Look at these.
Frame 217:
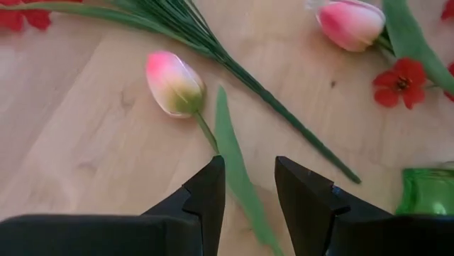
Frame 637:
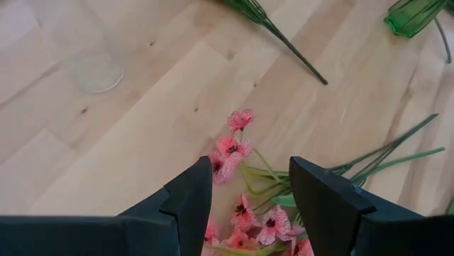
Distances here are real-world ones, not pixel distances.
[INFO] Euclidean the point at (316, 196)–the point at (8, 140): 28.3 centimetres
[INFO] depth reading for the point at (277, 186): 26.1 centimetres
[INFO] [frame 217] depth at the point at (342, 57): 17.6 centimetres
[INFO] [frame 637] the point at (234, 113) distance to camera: 28.1 centimetres
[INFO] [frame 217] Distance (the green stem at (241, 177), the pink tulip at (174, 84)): 7.2 centimetres
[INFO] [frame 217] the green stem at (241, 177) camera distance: 14.9 centimetres
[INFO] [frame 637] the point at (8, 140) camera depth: 22.1 centimetres
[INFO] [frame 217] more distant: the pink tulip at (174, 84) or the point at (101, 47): The point at (101, 47)
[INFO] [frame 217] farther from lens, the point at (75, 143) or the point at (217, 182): The point at (75, 143)
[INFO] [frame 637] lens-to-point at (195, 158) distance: 25.6 centimetres
